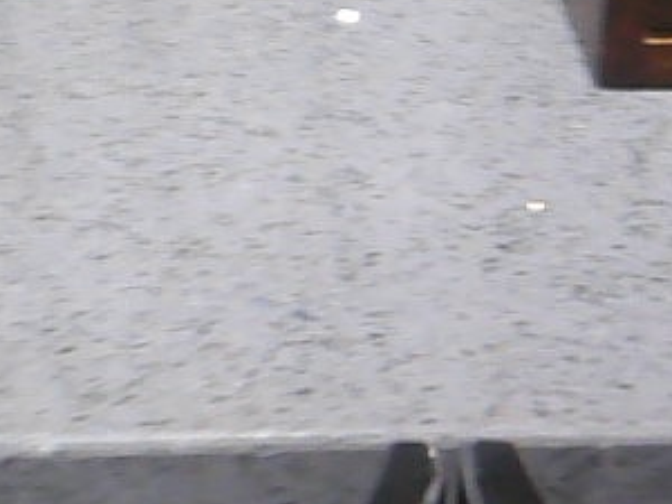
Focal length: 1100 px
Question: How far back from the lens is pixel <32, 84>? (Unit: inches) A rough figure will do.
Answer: The depth is 11 inches.

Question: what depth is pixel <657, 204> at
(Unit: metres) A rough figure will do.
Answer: The depth is 0.24 metres.

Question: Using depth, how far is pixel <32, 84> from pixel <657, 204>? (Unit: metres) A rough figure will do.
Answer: ~0.16 metres

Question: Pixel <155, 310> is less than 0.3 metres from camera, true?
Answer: Yes

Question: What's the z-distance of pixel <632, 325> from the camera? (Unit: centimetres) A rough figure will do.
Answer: It's about 21 centimetres away.

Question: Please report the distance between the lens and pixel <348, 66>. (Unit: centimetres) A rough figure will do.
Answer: Around 29 centimetres.

